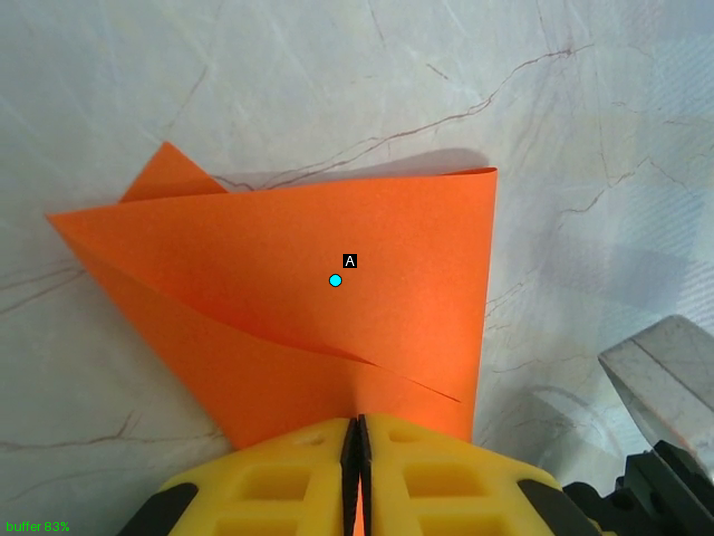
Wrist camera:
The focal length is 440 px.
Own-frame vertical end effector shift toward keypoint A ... Up
